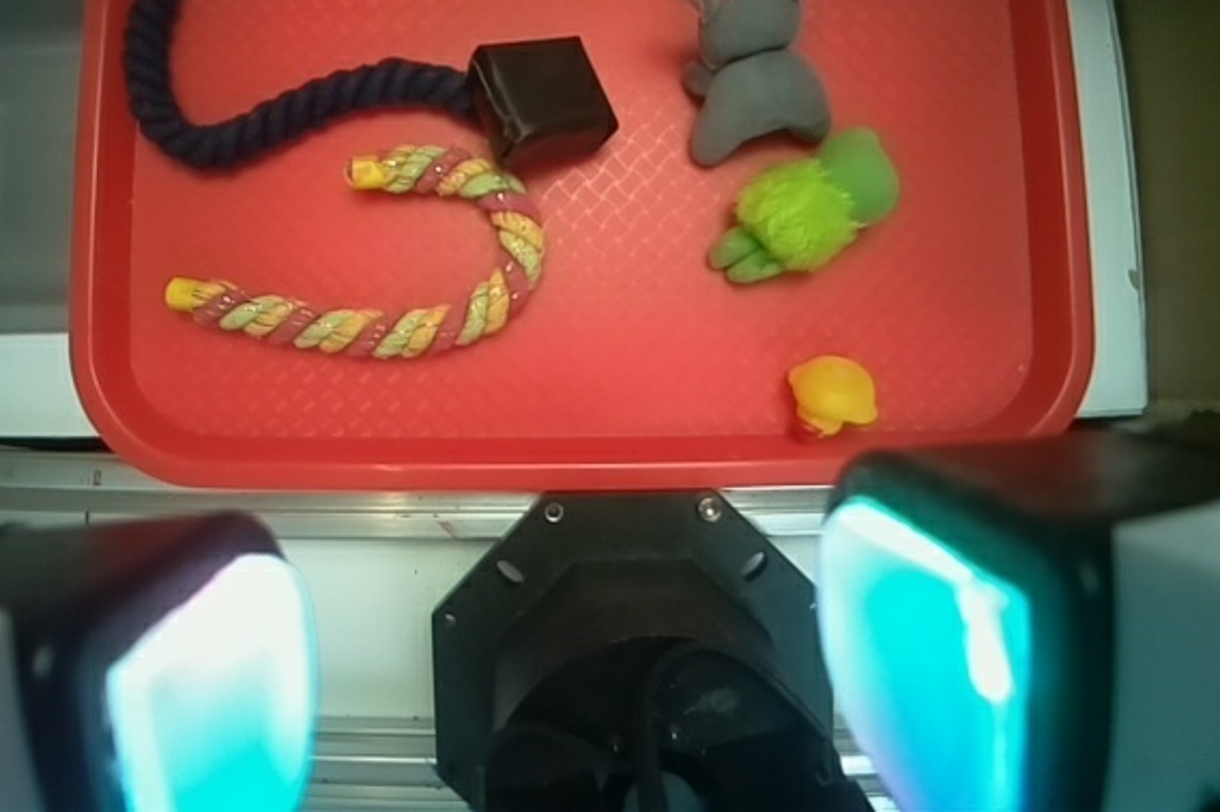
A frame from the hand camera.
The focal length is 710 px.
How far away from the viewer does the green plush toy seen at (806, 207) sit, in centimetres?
26.6 cm.
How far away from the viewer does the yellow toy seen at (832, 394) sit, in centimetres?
27.3 cm.
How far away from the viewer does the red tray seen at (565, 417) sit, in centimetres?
28.4 cm.
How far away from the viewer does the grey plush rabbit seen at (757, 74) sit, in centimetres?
27.0 cm.
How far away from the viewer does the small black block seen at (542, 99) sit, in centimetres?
25.3 cm.
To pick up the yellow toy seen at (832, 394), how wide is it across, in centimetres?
3.1 cm.
